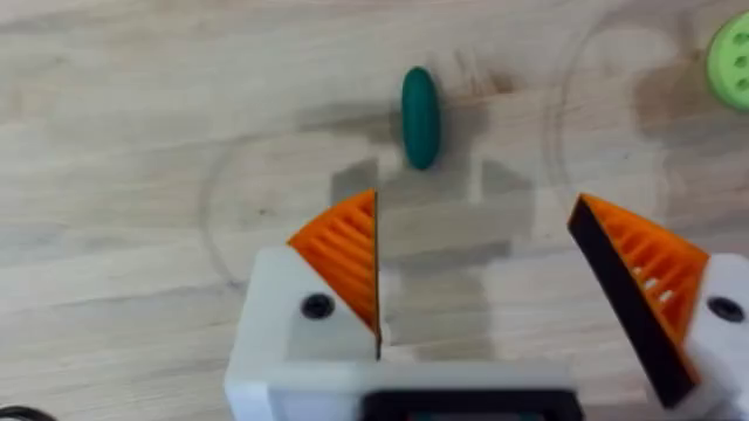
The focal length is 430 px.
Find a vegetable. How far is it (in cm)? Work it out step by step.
Pixel: (420, 115)
Edge pixels: (421, 67), (421, 168)
Apparent size = 168 - 67 = 101 px
True size: about 8.9 cm
Distance = focal length * true size / apparent size = 430 * 8.9 / 101 = 37.9 cm
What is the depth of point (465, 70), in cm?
40.5
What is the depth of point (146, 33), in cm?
41.6
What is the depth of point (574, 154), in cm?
40.2
